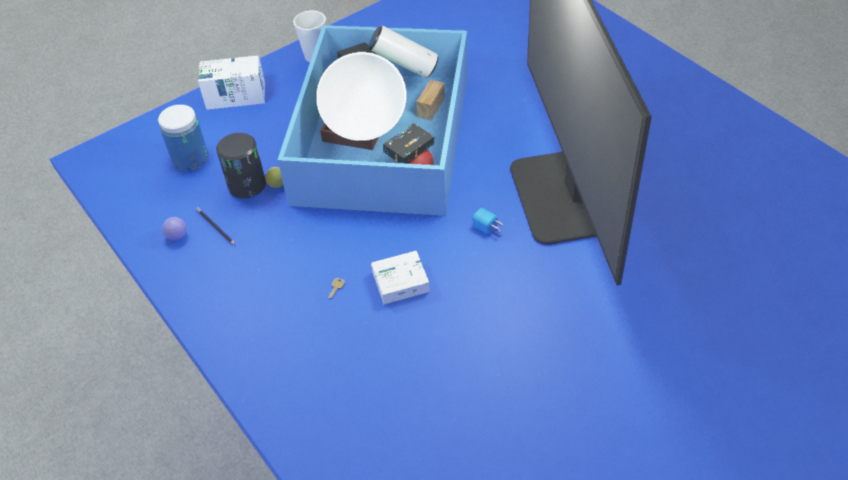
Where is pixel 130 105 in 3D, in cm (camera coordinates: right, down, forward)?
(-107.9, -49.5, 337.1)

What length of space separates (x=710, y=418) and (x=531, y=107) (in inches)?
29.89

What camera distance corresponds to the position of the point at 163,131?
1.74 meters

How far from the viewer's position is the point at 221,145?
1.69 metres

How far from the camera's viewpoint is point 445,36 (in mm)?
1868

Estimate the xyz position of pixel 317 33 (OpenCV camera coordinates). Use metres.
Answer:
(-0.226, -0.439, 1.947)

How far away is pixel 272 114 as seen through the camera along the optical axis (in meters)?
1.90

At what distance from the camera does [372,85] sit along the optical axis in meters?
1.76

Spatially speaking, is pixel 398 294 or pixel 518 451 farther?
pixel 398 294

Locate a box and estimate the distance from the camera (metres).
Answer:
(400, 277), 1.567 metres

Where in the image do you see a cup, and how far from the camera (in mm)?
(309, 30), 1934 mm

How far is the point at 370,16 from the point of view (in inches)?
83.17

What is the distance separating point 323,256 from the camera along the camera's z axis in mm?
1644

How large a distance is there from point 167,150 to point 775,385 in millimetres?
1175

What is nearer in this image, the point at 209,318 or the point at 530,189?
the point at 209,318

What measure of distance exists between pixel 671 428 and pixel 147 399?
1628 millimetres

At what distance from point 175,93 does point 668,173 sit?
220.8cm

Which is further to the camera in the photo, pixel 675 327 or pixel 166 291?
pixel 166 291

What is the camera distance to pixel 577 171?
5.171ft
